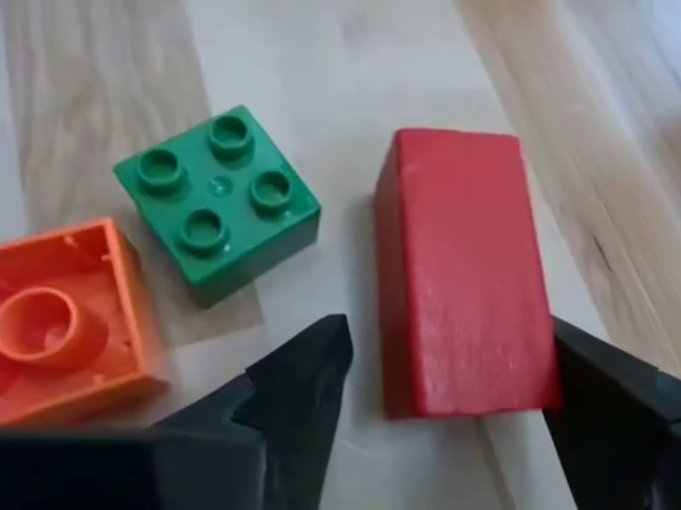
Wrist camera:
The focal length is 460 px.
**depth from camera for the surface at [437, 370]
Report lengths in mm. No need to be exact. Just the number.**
78

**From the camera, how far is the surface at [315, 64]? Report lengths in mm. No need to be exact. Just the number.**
138

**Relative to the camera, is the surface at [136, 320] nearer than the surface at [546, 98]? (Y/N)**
Y

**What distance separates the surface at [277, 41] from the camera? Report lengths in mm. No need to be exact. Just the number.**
139

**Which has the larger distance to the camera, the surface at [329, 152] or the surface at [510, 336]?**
surface at [329, 152]

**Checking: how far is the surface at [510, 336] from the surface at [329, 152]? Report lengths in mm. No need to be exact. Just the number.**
72

